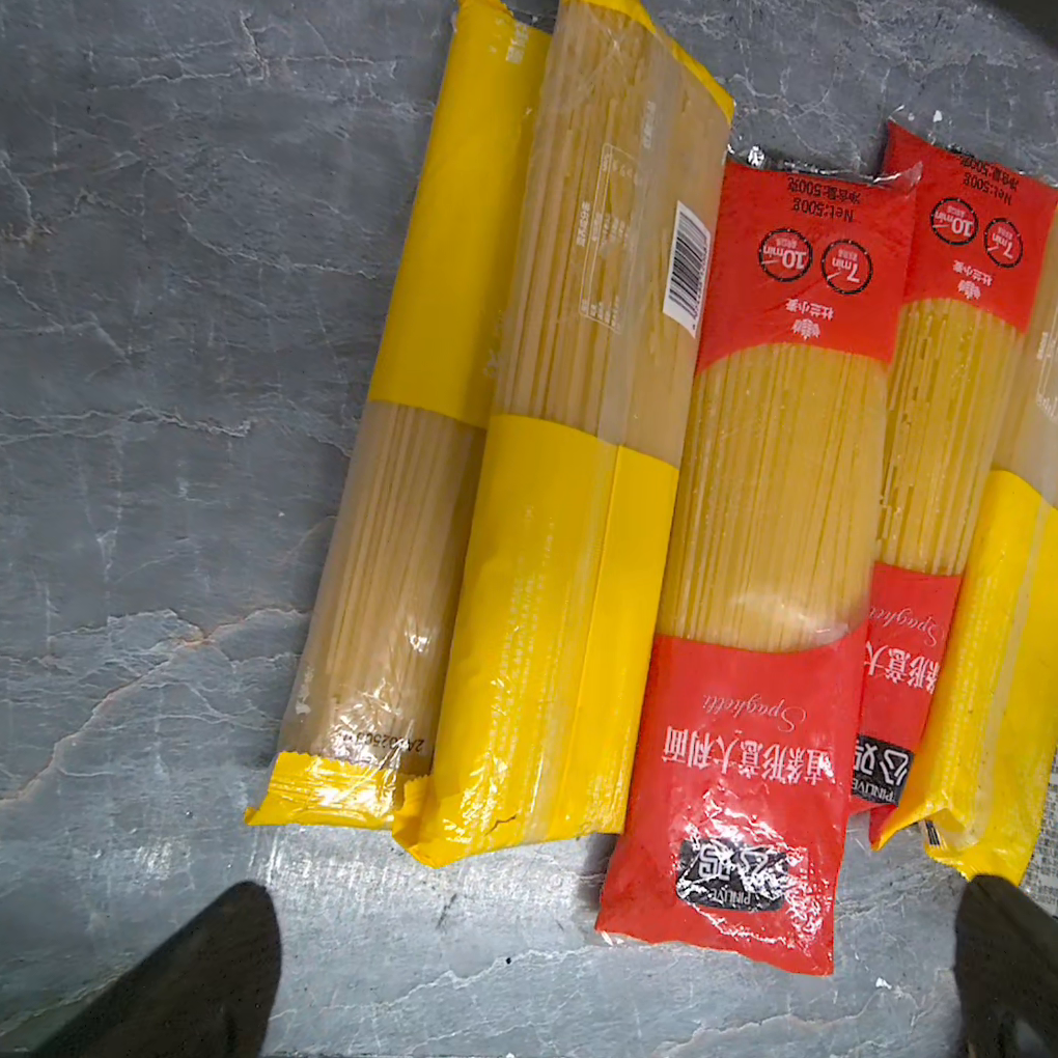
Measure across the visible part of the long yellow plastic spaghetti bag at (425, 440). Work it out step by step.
Physical span ≈ 25.5 cm
Edges: (330, 823), (528, 27)
Span in pixels = √((528 - 330)² + (823 - 27)²) = 820 px
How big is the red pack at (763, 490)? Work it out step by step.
Physical span ≈ 27.1 cm
Edges: (714, 948), (798, 174)
Span in pixels = √((798 - 714)² + (948 - 174)²) = 779 px
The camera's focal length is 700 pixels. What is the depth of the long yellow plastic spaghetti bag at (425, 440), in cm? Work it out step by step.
Depth = focal length × physical span / span in pixels = 700 × 25.5 / 820 = 21.8 cm
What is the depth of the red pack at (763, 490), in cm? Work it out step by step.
Depth = focal length × physical span / span in pixels = 700 × 27.1 / 779 = 24.4 cm
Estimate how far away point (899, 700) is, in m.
0.267
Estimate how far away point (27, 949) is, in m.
0.212
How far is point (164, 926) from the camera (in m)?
0.223
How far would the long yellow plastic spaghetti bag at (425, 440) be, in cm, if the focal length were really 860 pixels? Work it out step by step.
Depth = focal length × physical span / span in pixels = 860 × 25.5 / 820 = 26.7 cm
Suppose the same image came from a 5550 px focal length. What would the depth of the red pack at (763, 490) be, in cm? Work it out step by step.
Depth = focal length × physical span / span in pixels = 5550 × 27.1 / 779 = 193.1 cm
